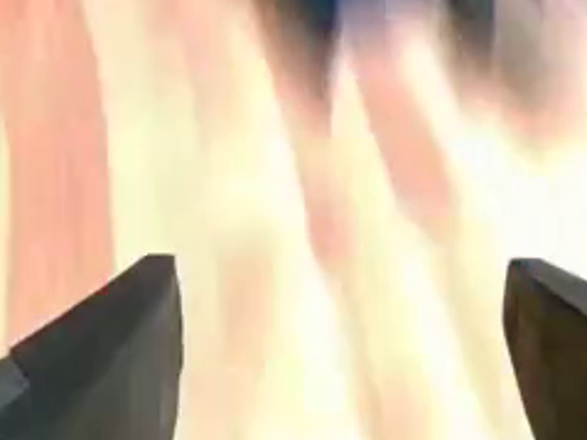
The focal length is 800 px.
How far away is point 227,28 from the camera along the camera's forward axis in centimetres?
47.5

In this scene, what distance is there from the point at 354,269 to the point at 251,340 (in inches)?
2.38

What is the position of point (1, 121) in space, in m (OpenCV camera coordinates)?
(-0.154, -0.052, 0.412)

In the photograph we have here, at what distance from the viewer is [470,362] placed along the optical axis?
1.119ft

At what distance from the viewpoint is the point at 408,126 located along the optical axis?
431 mm

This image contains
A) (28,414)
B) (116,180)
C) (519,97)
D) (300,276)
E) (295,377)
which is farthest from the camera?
(519,97)

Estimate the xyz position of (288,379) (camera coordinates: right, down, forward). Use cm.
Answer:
(-0.2, 6.4, 33.0)

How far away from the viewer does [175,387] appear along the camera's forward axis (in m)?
0.100

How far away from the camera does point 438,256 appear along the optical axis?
14.79 inches

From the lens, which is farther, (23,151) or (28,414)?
(23,151)

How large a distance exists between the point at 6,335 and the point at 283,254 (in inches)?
4.93

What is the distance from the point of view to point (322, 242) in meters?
0.376

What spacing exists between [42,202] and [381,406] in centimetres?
18.4

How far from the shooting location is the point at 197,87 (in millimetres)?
440

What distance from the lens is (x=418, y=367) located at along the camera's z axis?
0.339m

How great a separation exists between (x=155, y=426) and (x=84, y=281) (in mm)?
272

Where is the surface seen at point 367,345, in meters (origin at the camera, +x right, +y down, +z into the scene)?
(0.031, 0.052, 0.344)

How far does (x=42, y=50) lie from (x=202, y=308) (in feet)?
0.660

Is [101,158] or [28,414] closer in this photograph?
[28,414]

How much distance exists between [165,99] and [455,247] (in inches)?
6.84

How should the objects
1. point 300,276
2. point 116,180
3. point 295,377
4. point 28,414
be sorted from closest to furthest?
point 28,414 → point 295,377 → point 300,276 → point 116,180

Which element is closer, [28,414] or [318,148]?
[28,414]

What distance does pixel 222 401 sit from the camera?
32.3 cm
